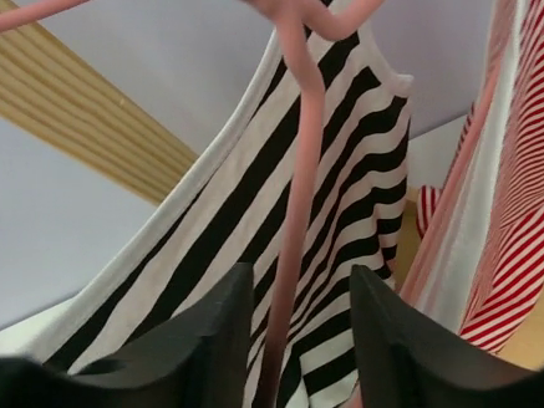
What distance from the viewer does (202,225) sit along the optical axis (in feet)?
0.711

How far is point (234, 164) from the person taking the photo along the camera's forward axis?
0.219 m

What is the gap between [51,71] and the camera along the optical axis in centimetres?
24.6

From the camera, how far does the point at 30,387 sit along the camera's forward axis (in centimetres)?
3.8

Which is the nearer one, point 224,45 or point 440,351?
point 440,351

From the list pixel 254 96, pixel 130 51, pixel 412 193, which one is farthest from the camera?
pixel 412 193

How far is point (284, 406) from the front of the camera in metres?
0.434

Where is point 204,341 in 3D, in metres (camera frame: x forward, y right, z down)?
(0.089, -0.012, 0.025)

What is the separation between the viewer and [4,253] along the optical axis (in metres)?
0.558

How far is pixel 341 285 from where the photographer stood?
1.431 ft

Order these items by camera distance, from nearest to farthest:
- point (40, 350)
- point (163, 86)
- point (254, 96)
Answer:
point (40, 350) → point (254, 96) → point (163, 86)

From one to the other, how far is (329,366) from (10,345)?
0.484 m

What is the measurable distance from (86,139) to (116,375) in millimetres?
228

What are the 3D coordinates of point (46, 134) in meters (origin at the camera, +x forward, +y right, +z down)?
(0.258, -0.115, -0.035)

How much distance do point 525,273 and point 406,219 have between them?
132 millimetres

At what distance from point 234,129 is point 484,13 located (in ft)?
1.184

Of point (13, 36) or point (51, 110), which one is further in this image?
point (51, 110)

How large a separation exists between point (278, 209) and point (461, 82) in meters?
0.362

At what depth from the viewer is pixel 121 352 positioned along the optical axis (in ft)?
0.285

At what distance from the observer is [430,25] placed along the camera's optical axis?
1.463 ft

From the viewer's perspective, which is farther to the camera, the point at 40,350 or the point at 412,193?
the point at 412,193

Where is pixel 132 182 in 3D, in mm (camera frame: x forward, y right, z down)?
(314, -87, -14)

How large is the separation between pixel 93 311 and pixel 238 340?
3.33 inches
